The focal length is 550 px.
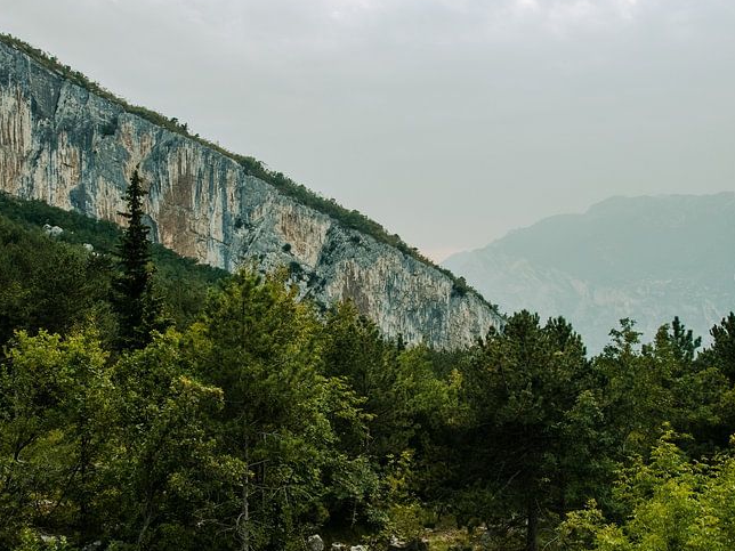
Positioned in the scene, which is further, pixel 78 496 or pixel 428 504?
pixel 428 504

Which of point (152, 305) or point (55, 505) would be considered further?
point (152, 305)

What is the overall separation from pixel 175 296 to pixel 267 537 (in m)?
39.0

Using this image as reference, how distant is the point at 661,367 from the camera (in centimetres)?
2146

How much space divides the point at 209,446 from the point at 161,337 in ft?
10.1

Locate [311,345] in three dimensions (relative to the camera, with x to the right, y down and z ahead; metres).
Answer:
(-1.82, 2.25, 17.86)

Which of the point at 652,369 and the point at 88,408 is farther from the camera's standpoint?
the point at 652,369

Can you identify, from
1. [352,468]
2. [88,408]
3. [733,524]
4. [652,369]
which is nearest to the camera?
[733,524]

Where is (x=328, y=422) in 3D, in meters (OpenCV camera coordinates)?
(-1.05, 3.95, 14.88)

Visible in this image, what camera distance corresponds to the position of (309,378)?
14.3m

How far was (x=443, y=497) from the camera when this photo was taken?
18.7 meters

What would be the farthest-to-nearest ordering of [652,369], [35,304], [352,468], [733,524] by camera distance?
[35,304]
[652,369]
[352,468]
[733,524]

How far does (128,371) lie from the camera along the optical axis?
13016 mm

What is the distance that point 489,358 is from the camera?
61.1ft

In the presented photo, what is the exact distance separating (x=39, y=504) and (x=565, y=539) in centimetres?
1463

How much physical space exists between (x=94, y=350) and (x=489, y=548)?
51.6 ft

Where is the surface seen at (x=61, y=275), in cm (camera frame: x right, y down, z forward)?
(-1515, 0, 2728)

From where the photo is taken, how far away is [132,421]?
1234 centimetres

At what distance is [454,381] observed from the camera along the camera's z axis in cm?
3827

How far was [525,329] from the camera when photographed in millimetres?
19097

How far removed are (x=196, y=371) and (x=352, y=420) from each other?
8794 millimetres

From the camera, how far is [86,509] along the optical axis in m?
13.6

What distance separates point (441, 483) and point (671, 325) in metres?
20.1
